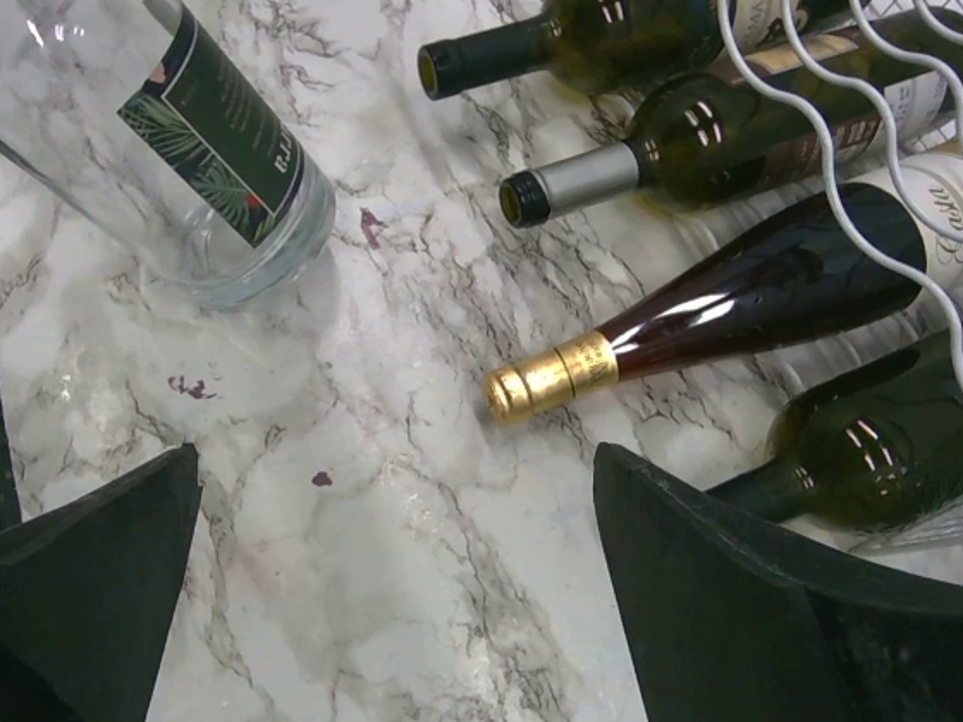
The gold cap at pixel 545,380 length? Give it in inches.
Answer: 2.6 in.
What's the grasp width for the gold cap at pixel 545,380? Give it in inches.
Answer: It measures about 1.0 in.
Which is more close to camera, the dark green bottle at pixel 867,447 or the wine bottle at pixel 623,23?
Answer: The dark green bottle, I think.
